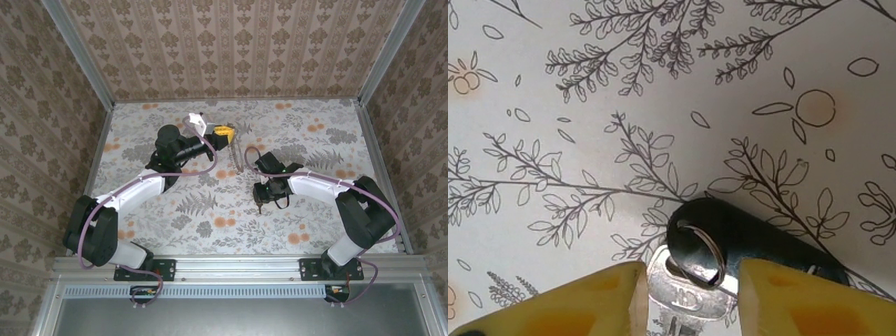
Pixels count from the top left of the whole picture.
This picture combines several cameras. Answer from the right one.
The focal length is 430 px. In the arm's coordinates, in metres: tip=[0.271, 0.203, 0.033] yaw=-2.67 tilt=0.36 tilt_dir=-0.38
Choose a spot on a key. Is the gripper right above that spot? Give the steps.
Key: pixel (684, 297)
Where the gripper would land: (706, 248)
Error right in the picture ≈ -0.007 m
Error up in the picture ≈ -0.018 m
Picture right, in the arm's axes = (cos(yaw), sin(yaw)) = (cos(-2.67), sin(-2.67)) = (-0.891, -0.454)
Picture up, in the arm's axes = (-sin(yaw), cos(yaw)) = (0.454, -0.891)
Move = error right * picture right + error up * picture up = -0.007 * (-0.891, -0.454) + (-0.018) * (0.454, -0.891) = (-0.002, 0.019) m
Goal = tip + move = (0.271, 0.203) + (-0.002, 0.019) = (0.269, 0.222) m
Length of the move = sqrt((-0.002)^2 + 0.019^2) = 0.019 m
Lined up (within 0.02 m)? 0.019 < 0.02, so yes
